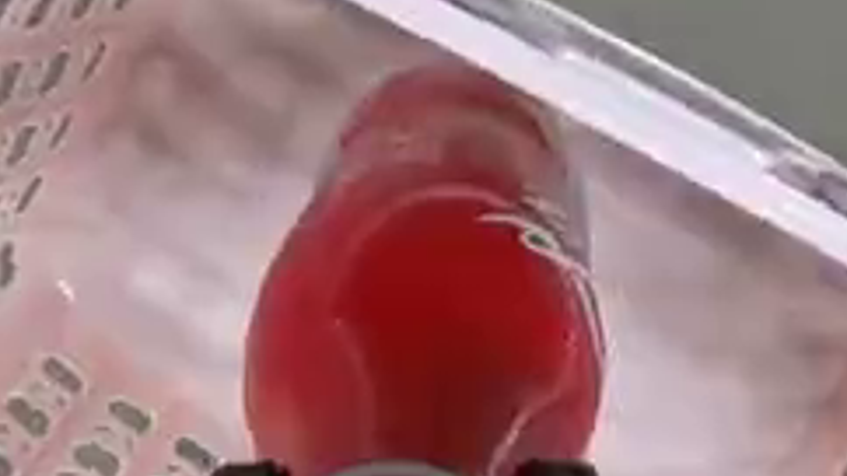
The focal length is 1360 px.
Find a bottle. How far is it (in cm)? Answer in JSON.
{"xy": [425, 355], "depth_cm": 16.1}
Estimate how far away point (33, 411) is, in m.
0.397
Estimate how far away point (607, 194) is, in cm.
39.4
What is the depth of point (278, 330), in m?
0.176
